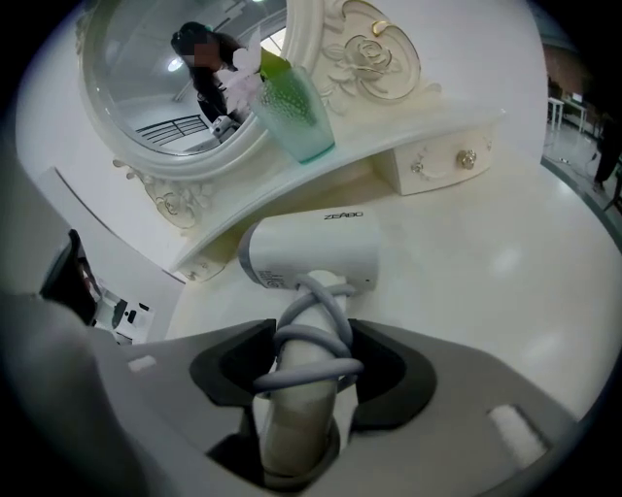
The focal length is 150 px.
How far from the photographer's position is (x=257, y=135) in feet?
0.635

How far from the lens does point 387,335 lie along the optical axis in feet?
0.200

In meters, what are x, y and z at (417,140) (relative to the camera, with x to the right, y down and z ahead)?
(0.109, -0.111, 0.111)

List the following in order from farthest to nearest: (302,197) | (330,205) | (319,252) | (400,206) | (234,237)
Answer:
(234,237), (302,197), (330,205), (400,206), (319,252)

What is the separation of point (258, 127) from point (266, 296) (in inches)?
10.08

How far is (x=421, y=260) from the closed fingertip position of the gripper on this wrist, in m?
0.124

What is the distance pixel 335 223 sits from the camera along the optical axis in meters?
0.096

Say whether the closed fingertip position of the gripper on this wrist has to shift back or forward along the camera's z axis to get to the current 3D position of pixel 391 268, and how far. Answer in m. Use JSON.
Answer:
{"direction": "forward", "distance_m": 0.031}

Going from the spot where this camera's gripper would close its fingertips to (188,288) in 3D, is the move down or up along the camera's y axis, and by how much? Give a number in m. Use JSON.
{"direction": "down", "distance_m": 0.073}

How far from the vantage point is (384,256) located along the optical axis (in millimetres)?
148

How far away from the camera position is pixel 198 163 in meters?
0.218

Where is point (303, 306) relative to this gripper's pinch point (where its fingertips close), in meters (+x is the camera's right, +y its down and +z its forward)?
(0.003, -0.019, -0.026)

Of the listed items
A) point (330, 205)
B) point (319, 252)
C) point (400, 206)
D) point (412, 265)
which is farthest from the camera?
point (330, 205)

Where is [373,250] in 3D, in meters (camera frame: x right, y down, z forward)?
(0.040, 0.002, 0.089)

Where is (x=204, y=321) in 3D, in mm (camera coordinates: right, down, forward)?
(-205, 143, 228)

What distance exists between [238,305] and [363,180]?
0.295 m

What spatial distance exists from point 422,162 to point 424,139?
27 millimetres

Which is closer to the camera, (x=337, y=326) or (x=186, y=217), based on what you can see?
(x=337, y=326)

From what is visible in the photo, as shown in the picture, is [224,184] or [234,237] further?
[234,237]

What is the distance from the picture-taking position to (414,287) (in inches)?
4.50

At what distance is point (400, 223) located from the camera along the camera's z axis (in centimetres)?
15.9

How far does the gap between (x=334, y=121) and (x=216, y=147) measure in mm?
214

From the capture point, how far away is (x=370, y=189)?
21.3 cm

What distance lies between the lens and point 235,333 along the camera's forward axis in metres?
0.062

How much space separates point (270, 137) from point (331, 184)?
134mm

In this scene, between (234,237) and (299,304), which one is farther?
(234,237)

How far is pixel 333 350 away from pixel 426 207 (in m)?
0.190
